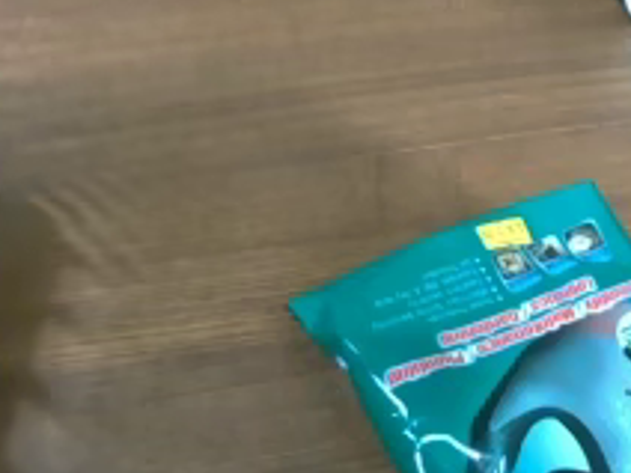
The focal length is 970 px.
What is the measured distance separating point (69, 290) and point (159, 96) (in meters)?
0.126

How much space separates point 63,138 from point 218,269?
11.4cm

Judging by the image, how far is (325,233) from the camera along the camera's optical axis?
40.8cm

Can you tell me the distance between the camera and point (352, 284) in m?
0.362

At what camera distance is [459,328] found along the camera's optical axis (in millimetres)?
344

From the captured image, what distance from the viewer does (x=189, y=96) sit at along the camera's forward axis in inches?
18.85

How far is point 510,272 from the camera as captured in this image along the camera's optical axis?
14.32 inches

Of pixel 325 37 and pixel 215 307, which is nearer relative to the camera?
pixel 215 307

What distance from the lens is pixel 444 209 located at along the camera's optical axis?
0.415 metres

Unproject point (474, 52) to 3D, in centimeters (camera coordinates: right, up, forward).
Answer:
(8.4, 9.6, 49.9)

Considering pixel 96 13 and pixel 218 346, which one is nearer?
pixel 218 346

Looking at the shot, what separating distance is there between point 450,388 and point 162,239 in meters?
0.147

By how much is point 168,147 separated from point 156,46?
83mm

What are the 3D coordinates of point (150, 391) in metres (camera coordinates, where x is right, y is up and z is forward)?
(-0.058, -0.056, 0.355)

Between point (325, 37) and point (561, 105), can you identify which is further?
point (325, 37)

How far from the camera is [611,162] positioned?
1.422ft

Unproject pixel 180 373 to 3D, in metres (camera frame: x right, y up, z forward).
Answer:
(-0.048, -0.050, 0.360)

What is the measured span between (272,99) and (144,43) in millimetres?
84

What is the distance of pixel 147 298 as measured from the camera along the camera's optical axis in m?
0.386

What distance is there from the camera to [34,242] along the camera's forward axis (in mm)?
412

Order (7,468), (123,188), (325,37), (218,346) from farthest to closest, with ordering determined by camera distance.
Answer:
(325,37) → (123,188) → (218,346) → (7,468)

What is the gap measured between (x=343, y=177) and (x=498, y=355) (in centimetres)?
13.1

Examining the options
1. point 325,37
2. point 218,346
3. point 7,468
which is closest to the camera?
point 7,468
